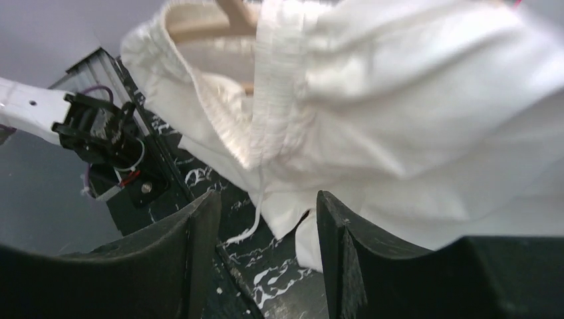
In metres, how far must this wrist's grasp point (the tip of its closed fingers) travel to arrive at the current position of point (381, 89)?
0.09

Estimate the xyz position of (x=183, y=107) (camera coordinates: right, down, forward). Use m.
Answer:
(-0.108, -0.061, 0.316)

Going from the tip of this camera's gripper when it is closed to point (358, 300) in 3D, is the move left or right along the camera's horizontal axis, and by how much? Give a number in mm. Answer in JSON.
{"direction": "right", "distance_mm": 26}

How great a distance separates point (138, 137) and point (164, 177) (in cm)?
11.2

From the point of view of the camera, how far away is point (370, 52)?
0.17 m

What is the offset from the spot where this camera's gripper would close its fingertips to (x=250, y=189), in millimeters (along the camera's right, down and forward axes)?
(-39, 23, 276)

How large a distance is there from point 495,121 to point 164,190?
458 mm

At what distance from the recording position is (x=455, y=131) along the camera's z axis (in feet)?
0.57

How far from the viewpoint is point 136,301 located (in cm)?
6.1

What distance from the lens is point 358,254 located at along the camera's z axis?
0.228 ft

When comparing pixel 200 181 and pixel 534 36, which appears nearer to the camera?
pixel 534 36

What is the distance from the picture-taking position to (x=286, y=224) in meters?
0.39

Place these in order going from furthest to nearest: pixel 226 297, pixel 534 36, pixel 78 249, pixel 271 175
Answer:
pixel 78 249
pixel 226 297
pixel 271 175
pixel 534 36

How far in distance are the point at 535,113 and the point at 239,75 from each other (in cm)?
21.5

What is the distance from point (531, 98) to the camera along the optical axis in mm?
146

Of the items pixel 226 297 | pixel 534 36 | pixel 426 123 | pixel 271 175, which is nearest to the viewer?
pixel 534 36

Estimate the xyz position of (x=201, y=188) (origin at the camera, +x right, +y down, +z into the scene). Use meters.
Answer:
(-0.132, 0.043, 0.473)

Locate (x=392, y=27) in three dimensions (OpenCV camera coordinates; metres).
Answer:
(0.060, -0.073, 0.155)

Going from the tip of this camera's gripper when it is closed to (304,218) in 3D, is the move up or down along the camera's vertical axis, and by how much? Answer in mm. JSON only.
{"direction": "down", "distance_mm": 57}

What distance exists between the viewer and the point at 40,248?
0.49 meters

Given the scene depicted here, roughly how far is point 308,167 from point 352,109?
92mm

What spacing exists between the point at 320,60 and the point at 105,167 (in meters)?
0.50

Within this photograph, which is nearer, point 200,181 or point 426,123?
point 426,123

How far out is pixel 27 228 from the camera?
515 millimetres

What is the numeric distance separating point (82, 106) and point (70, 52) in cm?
33.5

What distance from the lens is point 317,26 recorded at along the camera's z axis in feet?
0.56

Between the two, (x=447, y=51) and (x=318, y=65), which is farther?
(x=318, y=65)
